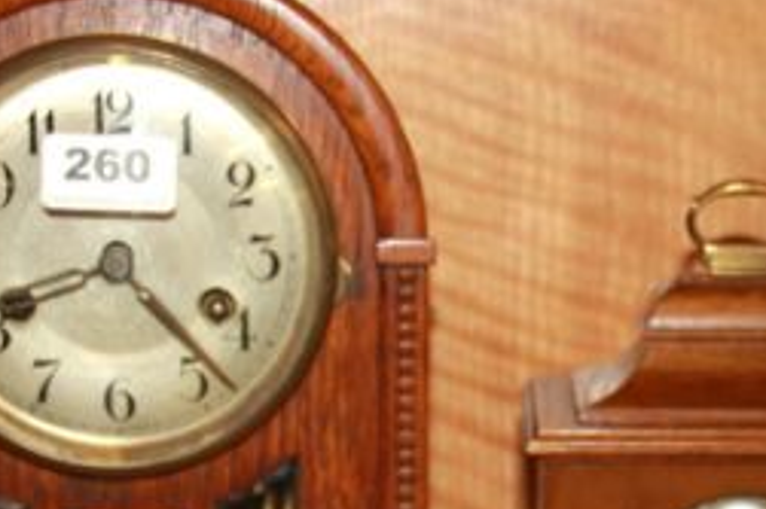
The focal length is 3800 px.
**Question:** Report the depth value at the brass bezel at (x=1, y=406).
**Answer:** About 1.195 m.

**Question:** Report the depth value at the point at (x=1, y=473).
**Answer:** About 1.204 m.

**Question:** Report the depth value at the gilt clock dial at (x=114, y=254).
**Answer:** About 1.182 m.

